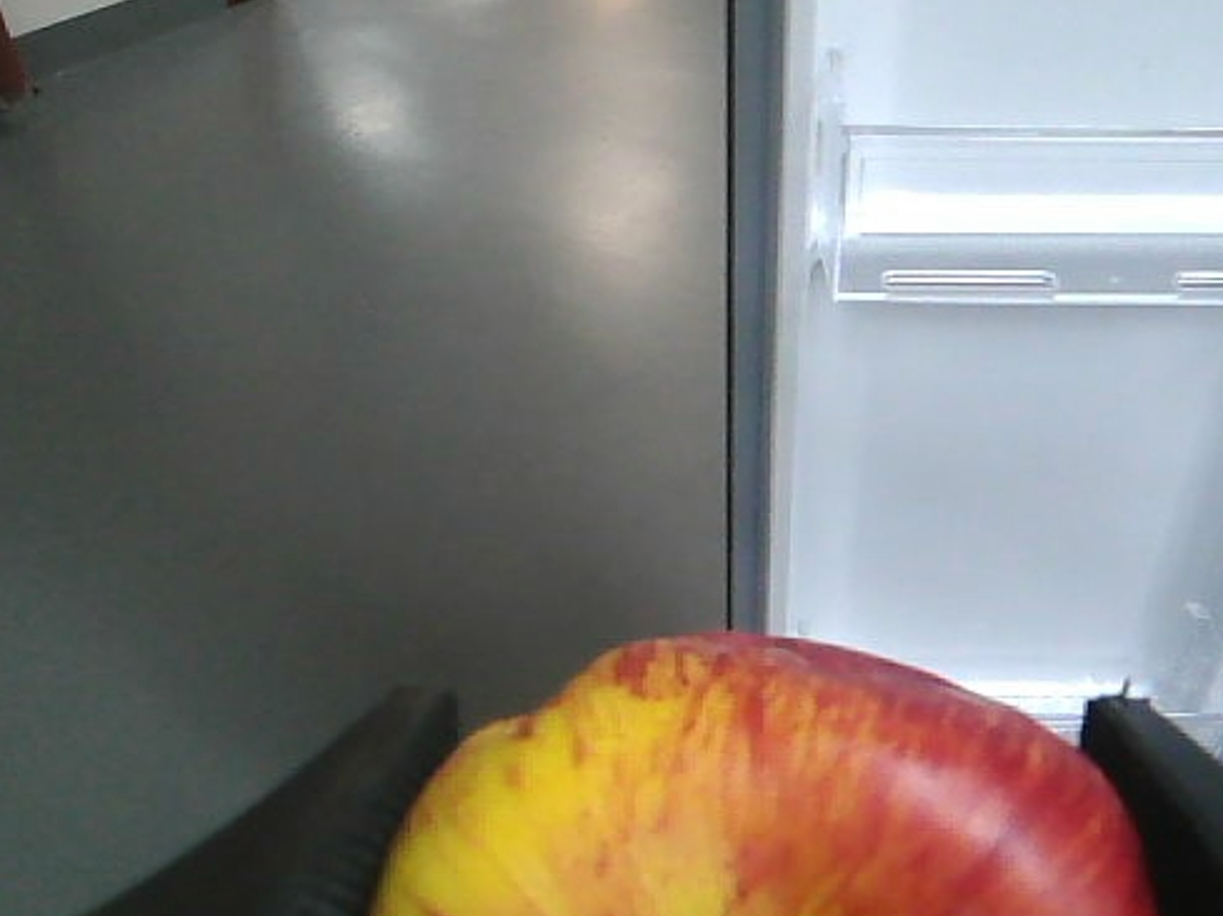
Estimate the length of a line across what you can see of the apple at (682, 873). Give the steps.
Real span ≈ 5.6 cm
Opposite edges: (386, 873), (1144, 873)
Span in the image = 1144 − 386 = 758 px
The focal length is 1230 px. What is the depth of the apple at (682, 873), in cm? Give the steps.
Distance = focal length × real span / span in the image = 1230 × 5.6 / 758 = 9.1 cm
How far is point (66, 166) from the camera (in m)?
2.821
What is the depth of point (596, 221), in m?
2.689
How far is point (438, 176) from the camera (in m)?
2.822
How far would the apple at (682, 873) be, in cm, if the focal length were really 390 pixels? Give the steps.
Distance = focal length × real span / span in the image = 390 × 5.6 / 758 = 2.9 cm
